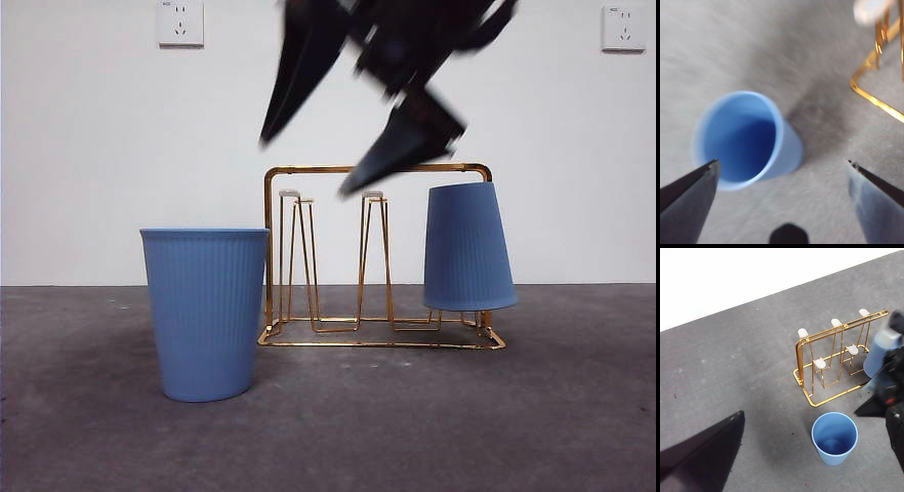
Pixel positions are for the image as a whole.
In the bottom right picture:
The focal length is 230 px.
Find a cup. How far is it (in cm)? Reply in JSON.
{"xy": [835, 437], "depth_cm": 50.1}
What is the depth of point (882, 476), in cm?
47.2
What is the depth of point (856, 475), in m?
0.475
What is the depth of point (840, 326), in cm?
50.1
